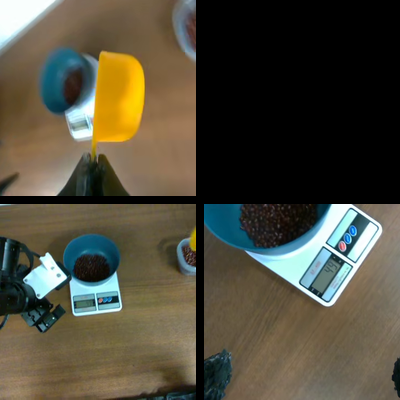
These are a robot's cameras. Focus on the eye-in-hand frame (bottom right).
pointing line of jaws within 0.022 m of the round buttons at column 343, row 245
No.
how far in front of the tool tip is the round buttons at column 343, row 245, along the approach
0.210 m.
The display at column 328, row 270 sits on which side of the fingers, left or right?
Right.
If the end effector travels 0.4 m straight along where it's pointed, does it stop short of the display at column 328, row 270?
No.
